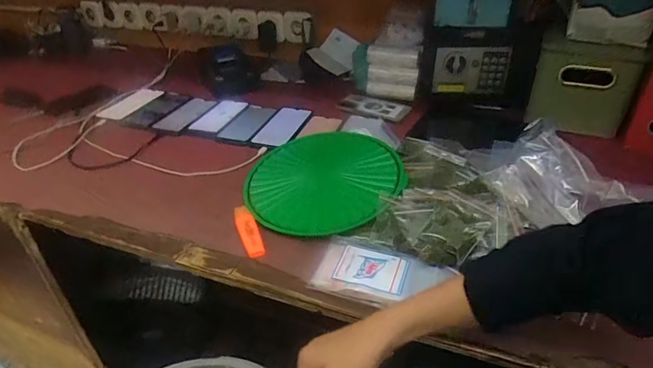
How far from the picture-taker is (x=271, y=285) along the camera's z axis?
20.06 inches

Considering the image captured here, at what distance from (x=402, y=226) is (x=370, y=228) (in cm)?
4.3

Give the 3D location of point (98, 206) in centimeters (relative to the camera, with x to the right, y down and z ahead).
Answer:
(-44.9, 4.5, 80.5)

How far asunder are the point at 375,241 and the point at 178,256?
26.9 centimetres

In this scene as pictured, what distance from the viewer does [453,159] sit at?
2.282 feet

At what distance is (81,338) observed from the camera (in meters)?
0.822

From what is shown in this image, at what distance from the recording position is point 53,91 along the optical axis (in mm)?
1447

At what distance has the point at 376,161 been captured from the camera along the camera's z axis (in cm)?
66.4

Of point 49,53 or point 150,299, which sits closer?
point 150,299

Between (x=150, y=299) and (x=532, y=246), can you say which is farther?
(x=150, y=299)

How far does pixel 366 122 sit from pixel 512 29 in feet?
1.221

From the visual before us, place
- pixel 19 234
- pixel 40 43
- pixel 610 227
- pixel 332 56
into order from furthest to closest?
pixel 40 43 → pixel 332 56 → pixel 19 234 → pixel 610 227

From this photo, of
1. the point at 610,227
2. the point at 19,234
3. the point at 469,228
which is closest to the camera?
the point at 610,227

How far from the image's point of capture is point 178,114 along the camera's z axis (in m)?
0.960

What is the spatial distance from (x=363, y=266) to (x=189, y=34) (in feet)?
3.289

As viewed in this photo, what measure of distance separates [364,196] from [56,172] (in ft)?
1.957

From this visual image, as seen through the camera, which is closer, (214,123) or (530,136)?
(530,136)

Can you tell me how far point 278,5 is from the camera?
1.181m

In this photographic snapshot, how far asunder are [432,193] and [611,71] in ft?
1.448

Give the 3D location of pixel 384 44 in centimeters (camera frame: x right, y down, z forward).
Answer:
(13.7, -32.5, 95.7)

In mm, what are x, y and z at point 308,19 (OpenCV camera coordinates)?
(-49, -432, 1078)

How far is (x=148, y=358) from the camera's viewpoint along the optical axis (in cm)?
113.4

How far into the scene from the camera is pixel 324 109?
937 mm
